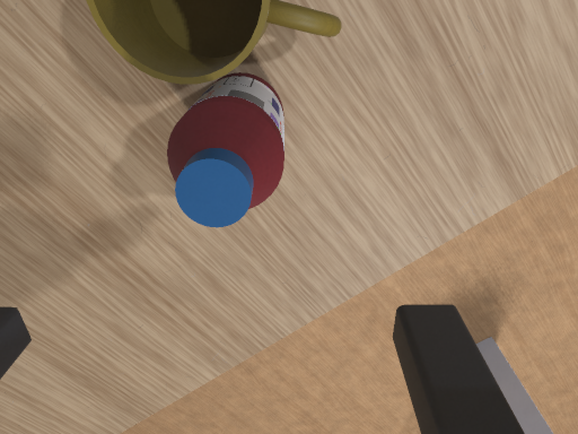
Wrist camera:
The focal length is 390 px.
From the hand's current position, the mug @ <198, 33> is to the left.
Along where the gripper points, the separation between its tips and the mug @ <198, 33> is 19.4 cm.
The up/down offset of the mug @ <198, 33> from the tool axis, in the gripper's own frame, is 5.0 cm up.
Relative to the end effector, the point at <114, 246> falls on the left.
The forward distance from the fingertips along the approach axis to the bottle @ <228, 150> is 8.5 cm.
With the gripper as reference, the point at <102, 241> sits to the left.
